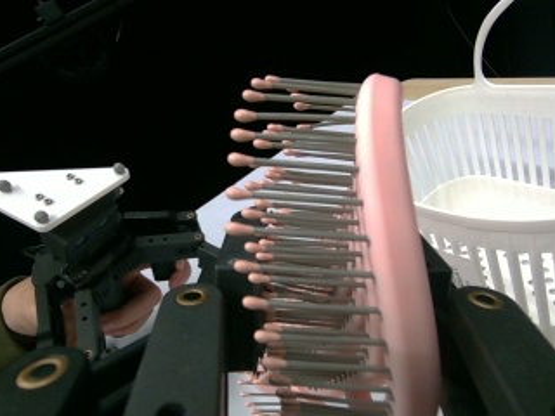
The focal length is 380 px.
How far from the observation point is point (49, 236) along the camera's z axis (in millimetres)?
229

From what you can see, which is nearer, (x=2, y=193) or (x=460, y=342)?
(x=460, y=342)

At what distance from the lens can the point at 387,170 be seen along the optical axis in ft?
0.226

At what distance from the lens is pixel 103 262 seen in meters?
0.254

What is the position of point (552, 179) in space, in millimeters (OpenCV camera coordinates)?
(173, -18, 235)

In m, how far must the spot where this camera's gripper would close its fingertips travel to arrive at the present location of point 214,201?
0.418

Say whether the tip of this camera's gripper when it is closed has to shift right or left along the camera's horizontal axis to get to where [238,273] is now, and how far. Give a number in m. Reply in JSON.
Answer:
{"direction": "left", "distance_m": 0.017}

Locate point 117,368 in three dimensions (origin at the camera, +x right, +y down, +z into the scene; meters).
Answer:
(-0.028, 0.028, 0.065)

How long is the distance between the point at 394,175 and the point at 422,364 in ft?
0.105

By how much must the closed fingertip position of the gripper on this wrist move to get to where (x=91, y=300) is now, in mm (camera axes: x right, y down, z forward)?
(-127, 52, 126)

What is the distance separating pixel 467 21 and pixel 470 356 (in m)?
1.389

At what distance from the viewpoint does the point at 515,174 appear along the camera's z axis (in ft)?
0.837

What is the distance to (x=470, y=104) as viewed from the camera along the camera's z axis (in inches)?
9.71

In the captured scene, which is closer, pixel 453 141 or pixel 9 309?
pixel 453 141

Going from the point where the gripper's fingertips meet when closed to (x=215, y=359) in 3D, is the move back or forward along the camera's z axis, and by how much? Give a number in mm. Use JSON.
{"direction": "back", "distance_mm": 56}

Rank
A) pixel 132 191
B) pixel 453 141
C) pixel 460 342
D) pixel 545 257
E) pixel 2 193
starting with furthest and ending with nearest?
pixel 132 191
pixel 453 141
pixel 2 193
pixel 545 257
pixel 460 342

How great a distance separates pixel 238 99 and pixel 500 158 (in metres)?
0.880

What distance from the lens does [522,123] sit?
8.94 inches

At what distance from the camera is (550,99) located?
20.4 cm

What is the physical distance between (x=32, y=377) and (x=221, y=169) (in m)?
1.057

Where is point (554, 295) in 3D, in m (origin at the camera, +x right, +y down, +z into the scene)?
(0.124, 0.039, 0.168)

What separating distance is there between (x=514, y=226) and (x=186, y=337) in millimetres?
135

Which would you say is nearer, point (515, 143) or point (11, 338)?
point (515, 143)

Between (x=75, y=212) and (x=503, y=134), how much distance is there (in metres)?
0.272

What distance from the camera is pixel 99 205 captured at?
248 mm

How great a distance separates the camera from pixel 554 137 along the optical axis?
0.217 metres

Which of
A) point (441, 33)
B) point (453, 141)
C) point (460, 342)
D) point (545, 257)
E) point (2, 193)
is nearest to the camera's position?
point (460, 342)
